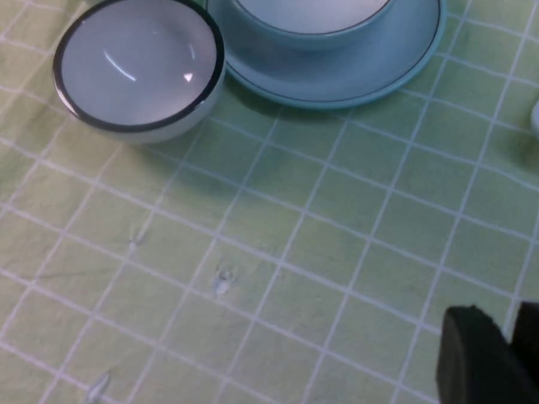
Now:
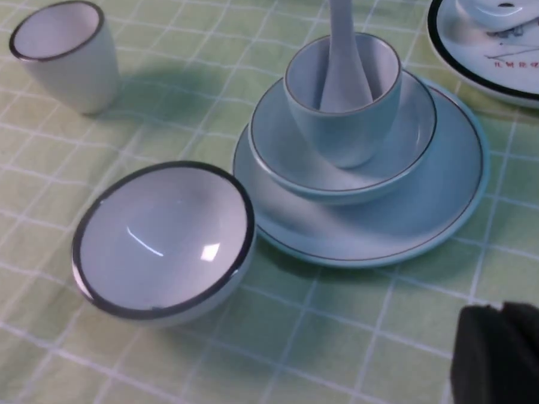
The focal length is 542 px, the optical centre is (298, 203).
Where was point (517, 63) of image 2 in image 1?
out of view
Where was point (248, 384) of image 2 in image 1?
[213, 199]
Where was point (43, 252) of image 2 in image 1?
[24, 73]
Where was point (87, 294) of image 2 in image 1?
[70, 108]
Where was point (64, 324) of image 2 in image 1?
[48, 138]
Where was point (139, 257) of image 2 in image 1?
[117, 81]
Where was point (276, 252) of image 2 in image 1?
[244, 90]
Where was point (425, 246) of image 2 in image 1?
[376, 94]
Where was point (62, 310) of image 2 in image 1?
[45, 126]
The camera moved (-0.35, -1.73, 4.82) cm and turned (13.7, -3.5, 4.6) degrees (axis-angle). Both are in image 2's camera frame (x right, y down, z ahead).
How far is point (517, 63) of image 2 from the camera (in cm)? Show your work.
Match in image 1: out of view, so can't triangulate
Depth ~ 45.0 cm
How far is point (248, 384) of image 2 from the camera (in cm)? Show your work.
Match in image 1: (213, 199)
Lens distortion: small
Without the rotation = (213, 199) rotated by (-13.7, 3.5, -4.6) degrees = (250, 336)
Parallax in y = 336 - 384 = -48 px
Pixels from centre = 336 - 203 = 133 px
Depth = (focal length * move down - pixels from centre * move ahead) / parallax = (542 * (-1.73) - 133 * 4.82) / (-48) = (-937.66 - 641.06) / (-48) = -1578.72 / (-48) = 32.9 cm
